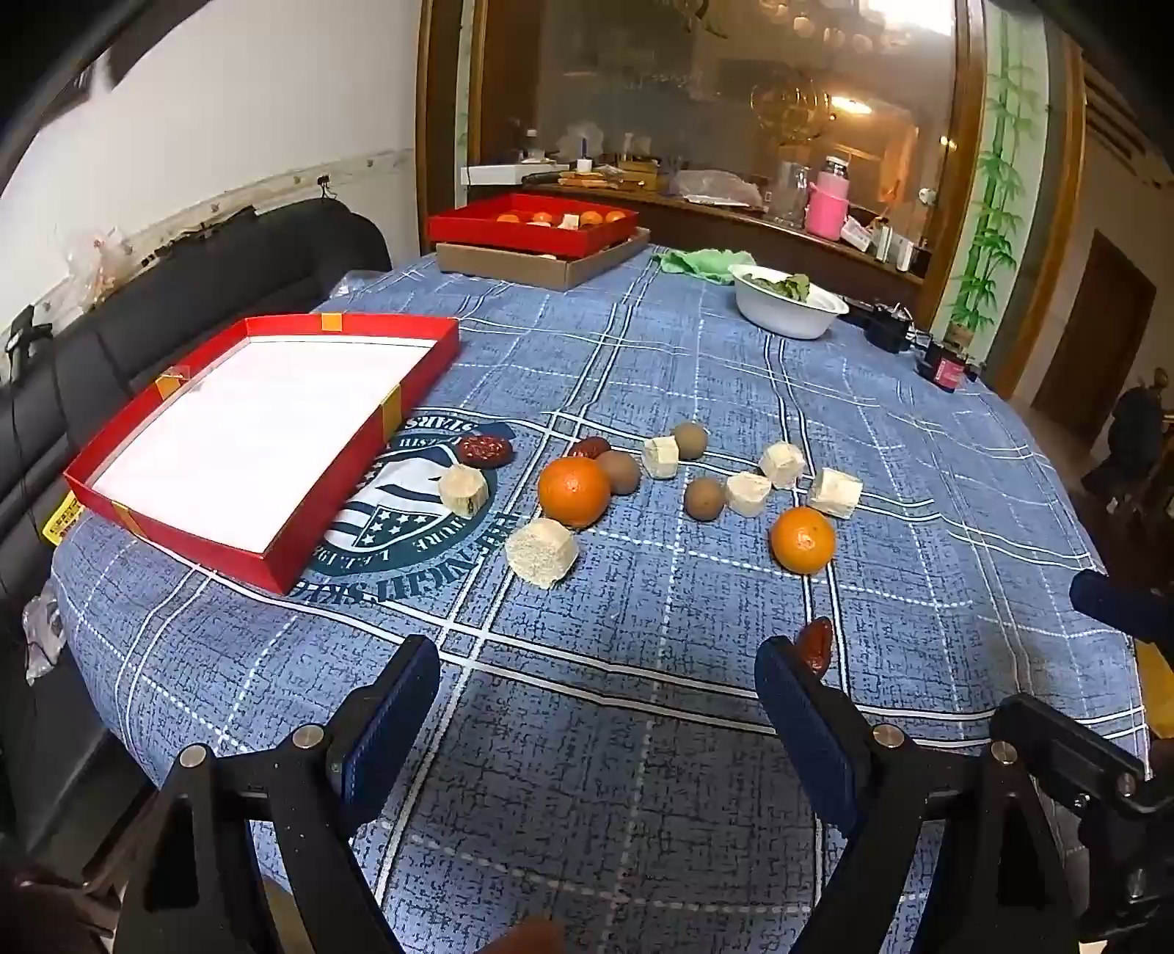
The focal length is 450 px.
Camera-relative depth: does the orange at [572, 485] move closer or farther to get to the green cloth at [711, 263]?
Farther.
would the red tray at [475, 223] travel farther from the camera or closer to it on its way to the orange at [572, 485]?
Closer.
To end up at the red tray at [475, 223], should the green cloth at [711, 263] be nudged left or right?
Left.
